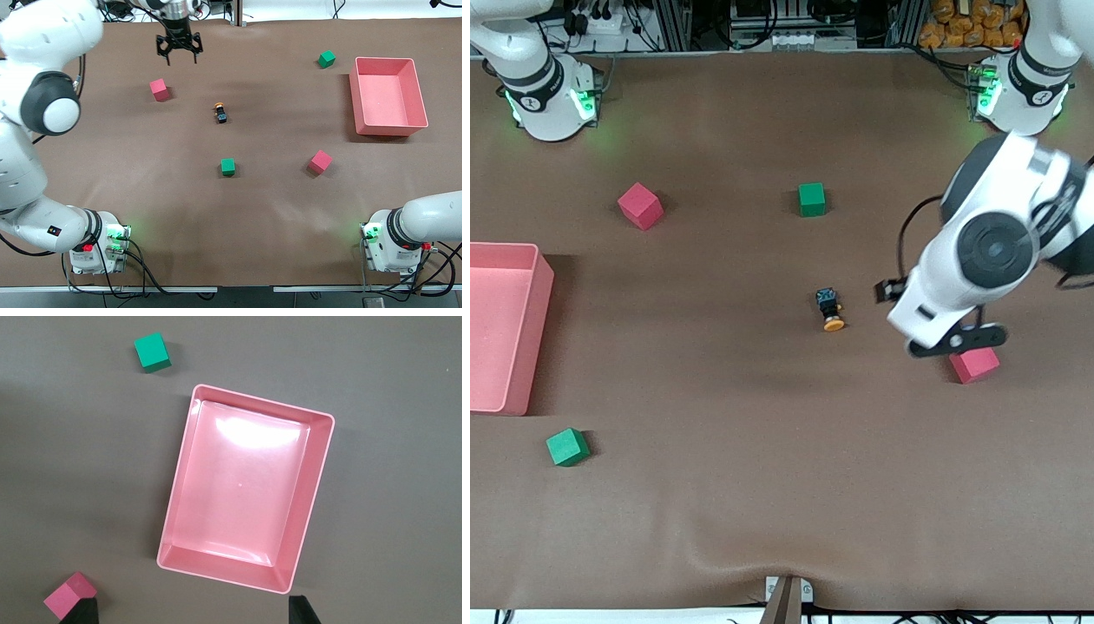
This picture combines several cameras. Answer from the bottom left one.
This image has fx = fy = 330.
Operator: Lining up with the pink bin @ 316,477 — what's the left/right and up/down move for the gripper? Report lengths in cm. Count left and down as positive.
Robot: -18.9, -2.3
Operator: I want to know how far the pink bin @ 316,477 is from the camera. Report lengths in cm.
Robot: 55.5
